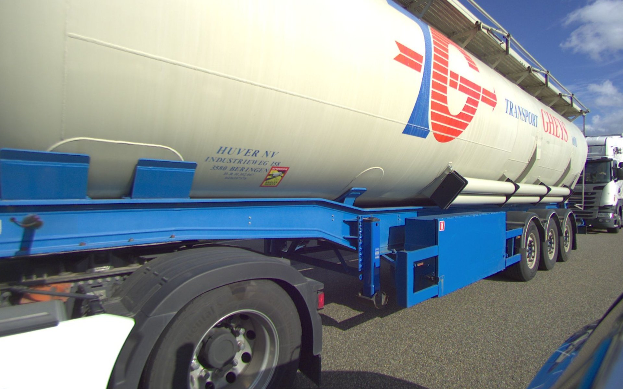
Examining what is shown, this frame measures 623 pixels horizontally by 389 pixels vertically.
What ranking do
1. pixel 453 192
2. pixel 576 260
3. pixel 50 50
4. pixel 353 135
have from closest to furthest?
pixel 50 50, pixel 353 135, pixel 453 192, pixel 576 260

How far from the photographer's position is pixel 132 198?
2.01 meters

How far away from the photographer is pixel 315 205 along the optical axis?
3057 mm

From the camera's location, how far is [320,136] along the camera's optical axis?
257 centimetres

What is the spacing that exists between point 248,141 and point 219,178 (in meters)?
0.35

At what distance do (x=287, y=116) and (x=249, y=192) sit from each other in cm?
73

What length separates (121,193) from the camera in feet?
6.80

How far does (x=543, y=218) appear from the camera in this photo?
5.80 m

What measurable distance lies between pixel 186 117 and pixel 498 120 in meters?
4.14

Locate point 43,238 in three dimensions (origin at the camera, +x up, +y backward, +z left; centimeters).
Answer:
(-25, -175, 143)

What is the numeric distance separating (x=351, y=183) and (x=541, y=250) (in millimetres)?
4678

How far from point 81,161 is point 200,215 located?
2.70 ft

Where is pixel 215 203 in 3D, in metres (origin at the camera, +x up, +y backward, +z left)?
(-0.09, -2.42, 0.69)

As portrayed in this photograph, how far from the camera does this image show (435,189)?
4.20 metres

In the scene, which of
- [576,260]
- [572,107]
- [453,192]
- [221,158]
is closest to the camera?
[221,158]

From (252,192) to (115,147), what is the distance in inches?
44.1

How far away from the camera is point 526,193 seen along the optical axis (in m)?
5.85

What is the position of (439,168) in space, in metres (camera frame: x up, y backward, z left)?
(0.26, -3.96, -1.62)

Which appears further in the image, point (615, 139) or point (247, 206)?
point (615, 139)

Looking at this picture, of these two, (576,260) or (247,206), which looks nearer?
(247,206)

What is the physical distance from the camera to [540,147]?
223 inches

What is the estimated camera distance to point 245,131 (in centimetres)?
216

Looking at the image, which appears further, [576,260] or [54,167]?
[576,260]
